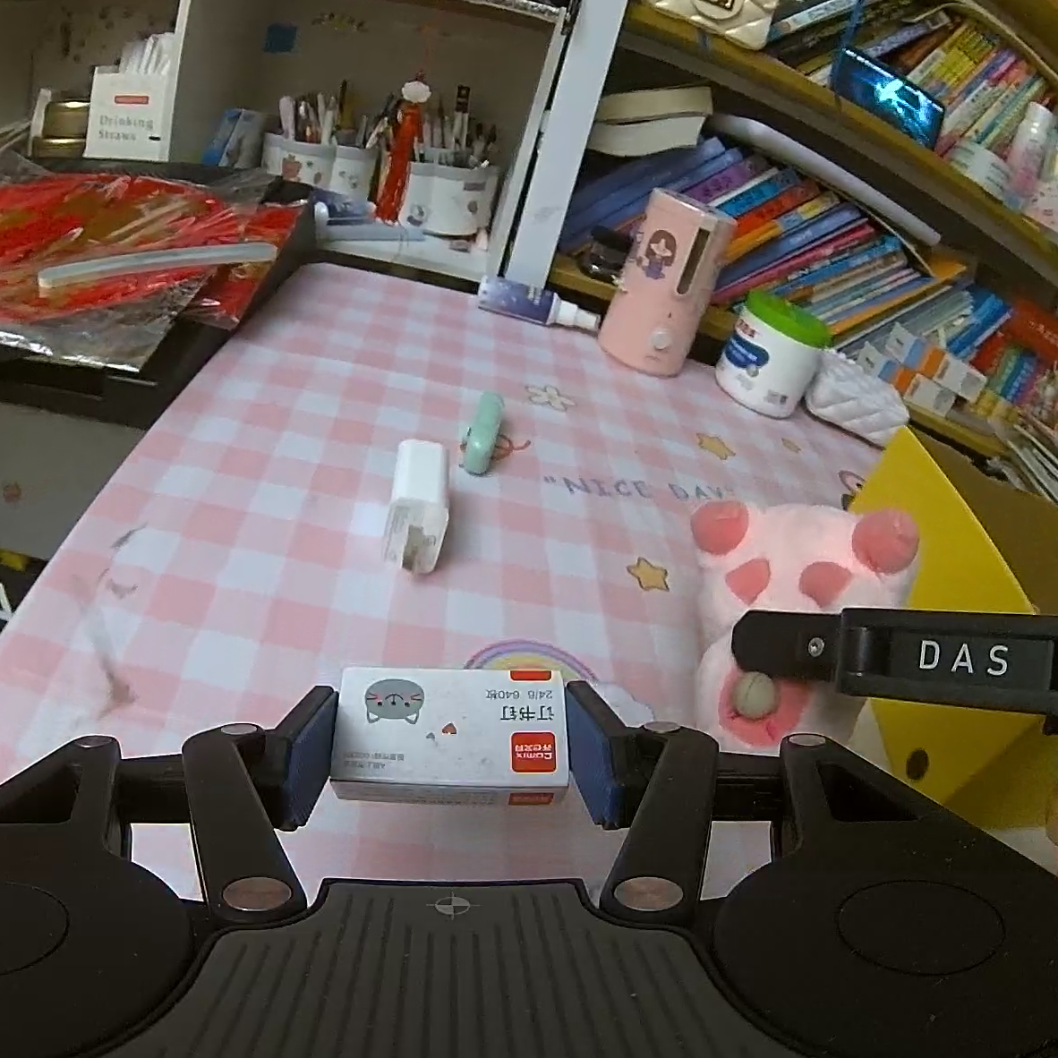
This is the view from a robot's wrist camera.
[INFO] small white staple box (x, y): column 451, row 738
[INFO] white charger pixel: column 418, row 506
[INFO] yellow box (x, y): column 980, row 565
[INFO] mint green case position in the image: column 482, row 434
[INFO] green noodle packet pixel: no green noodle packet in this image
